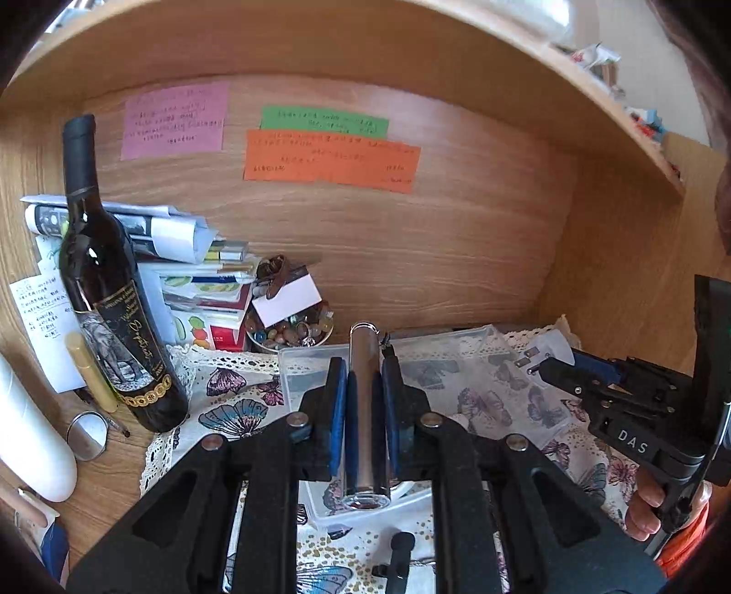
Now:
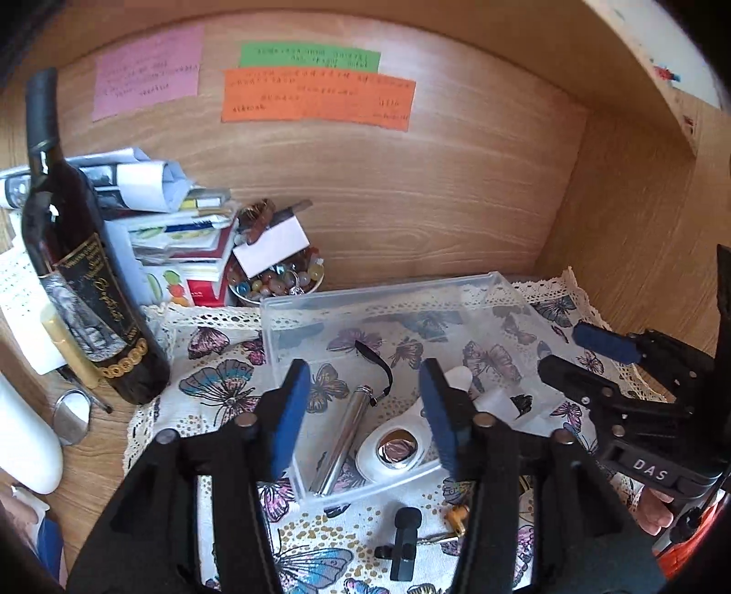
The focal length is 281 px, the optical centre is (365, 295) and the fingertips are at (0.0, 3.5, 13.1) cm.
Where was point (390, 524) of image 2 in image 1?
[387, 546]
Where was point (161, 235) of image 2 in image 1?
[189, 285]
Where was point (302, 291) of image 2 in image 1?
[313, 342]
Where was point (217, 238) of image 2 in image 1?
[240, 292]
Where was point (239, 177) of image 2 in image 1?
[258, 232]
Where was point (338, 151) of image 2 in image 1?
[349, 212]
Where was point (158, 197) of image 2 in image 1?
[188, 250]
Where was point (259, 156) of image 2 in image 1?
[277, 214]
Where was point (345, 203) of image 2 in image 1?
[354, 260]
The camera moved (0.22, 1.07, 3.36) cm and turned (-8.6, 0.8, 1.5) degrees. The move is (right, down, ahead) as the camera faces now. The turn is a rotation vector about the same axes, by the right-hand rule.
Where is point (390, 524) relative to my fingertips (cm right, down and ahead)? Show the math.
Same point in image 1: (387, 546)
Lens distortion: too large to triangulate
Estimated depth ≈ 15.3 cm
Right of the camera ≈ 1.8 cm
Down from the camera ≈ 16.6 cm
From the fingertips = (right, down, depth) - fingertips = (1.8, 16.6, 15.3) - (0.0, 3.5, 13.1) = (1.8, 13.1, 2.2) cm
Is that point where the fingertips would close? no
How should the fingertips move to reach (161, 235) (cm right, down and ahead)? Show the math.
Same point in image 1: (189, 285)
Lens distortion: too large to triangulate
Estimated depth ≈ 18.0 cm
Right of the camera ≈ -16.5 cm
Down from the camera ≈ -4.8 cm
From the fingertips = (right, down, depth) - fingertips = (-16.5, -4.8, 18.0) - (0.0, 3.5, 13.1) = (-16.5, -8.3, 4.9) cm
Is that point where the fingertips would close? no
